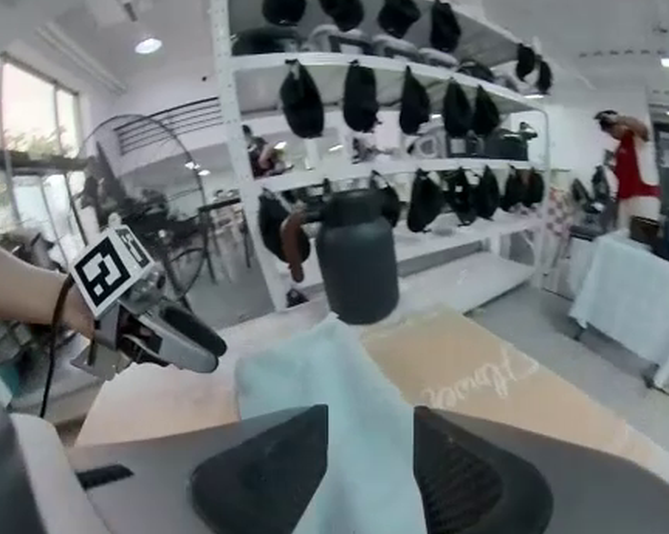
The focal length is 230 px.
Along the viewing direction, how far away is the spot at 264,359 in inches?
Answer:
Roughly 13.2 inches from the viewpoint.
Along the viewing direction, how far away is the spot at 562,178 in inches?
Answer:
Roughly 117.7 inches from the viewpoint.
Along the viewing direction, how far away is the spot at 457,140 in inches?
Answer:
Roughly 45.0 inches from the viewpoint.
